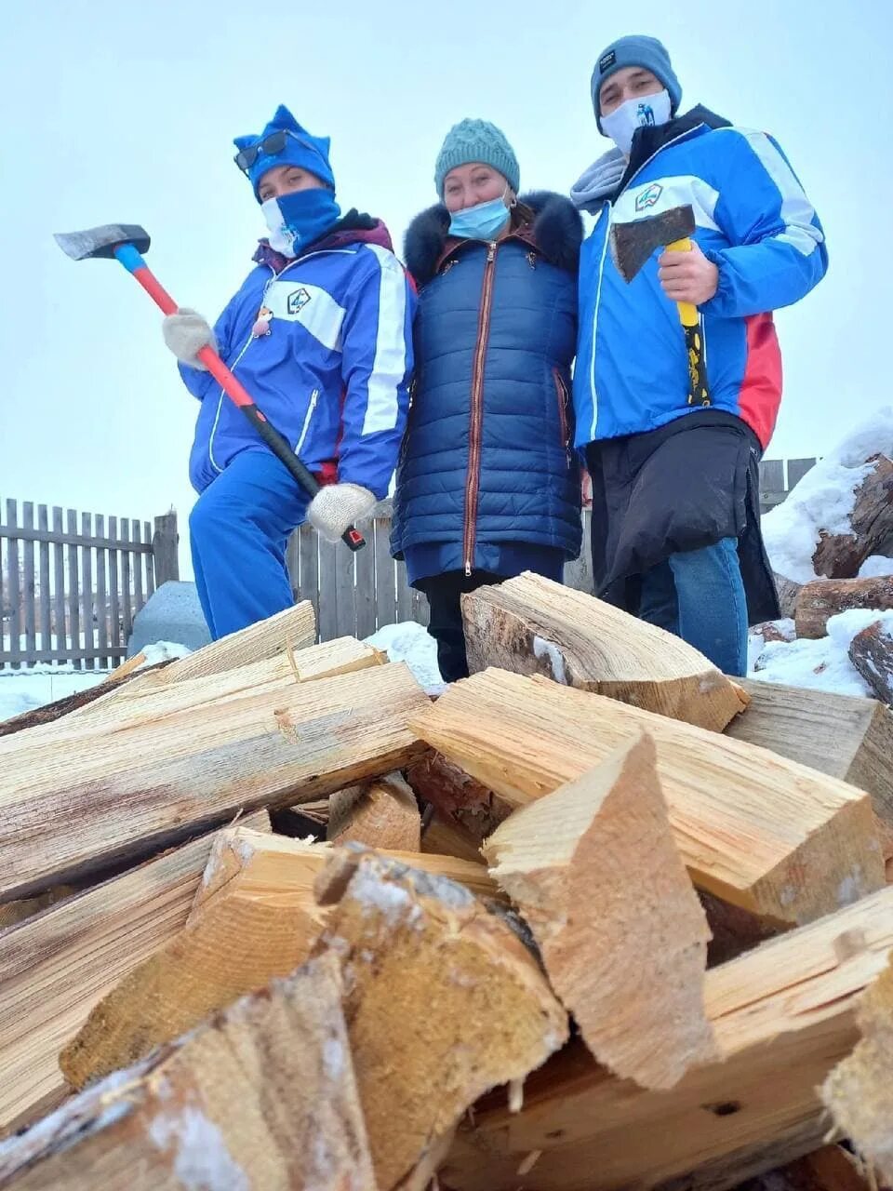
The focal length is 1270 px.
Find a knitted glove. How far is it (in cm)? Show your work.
Position in the image: (339, 509)
Edges: (311, 524), (368, 491)
Span in the image = sqrt((368 - 311)^2 + (524 - 491)^2) = 66 px
Actual span: about 13.6 cm
Distance = focal length * actual span / span in the image = 1270 * 13.6 / 66 = 261.7 cm
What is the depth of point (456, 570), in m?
2.60
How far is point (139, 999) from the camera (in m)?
1.31
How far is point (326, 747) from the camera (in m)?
1.62
